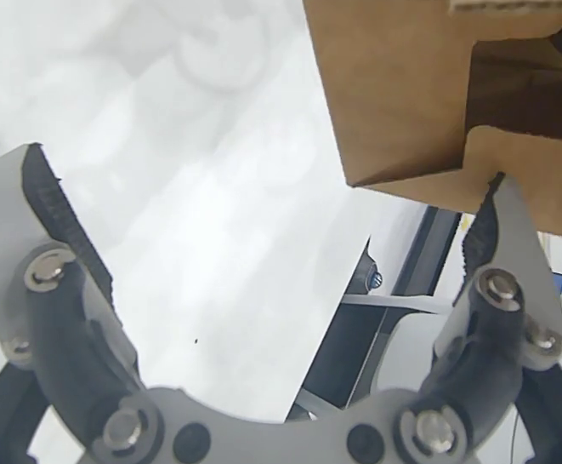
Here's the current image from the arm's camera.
Seen from the camera, the spot at pixel (323, 0) lies at a depth of 88 millimeters.
In the depth comparison of the spot at pixel (110, 232) and the spot at pixel (257, 100), the closer one is the spot at pixel (110, 232).
The range from the camera to the spot at pixel (116, 119) is 199 millimeters.
Out of the spot at pixel (412, 407) and the spot at pixel (394, 27), closest to the camera is the spot at pixel (412, 407).
From the viewpoint of this photo, the spot at pixel (223, 151) is 261 millimeters away.
The spot at pixel (257, 100) and the spot at pixel (394, 27) sit about 195 millimeters from each other.
The segment joining the spot at pixel (110, 232) and the spot at pixel (223, 151) has a length of 87 millimeters.
